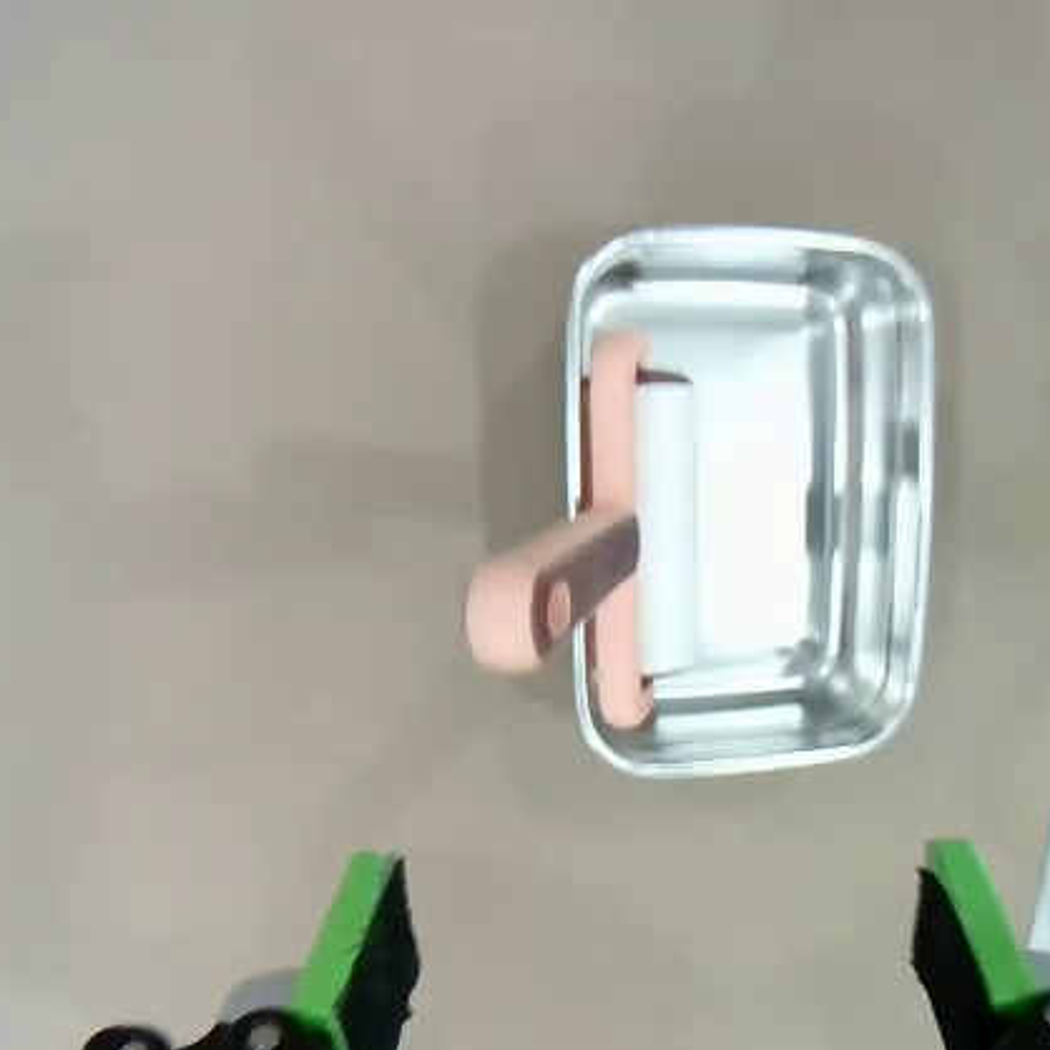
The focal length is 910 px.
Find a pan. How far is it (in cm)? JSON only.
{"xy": [895, 501], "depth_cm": 32.6}
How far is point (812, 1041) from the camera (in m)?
0.433
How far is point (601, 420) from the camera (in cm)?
28.5
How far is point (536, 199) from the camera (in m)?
0.316
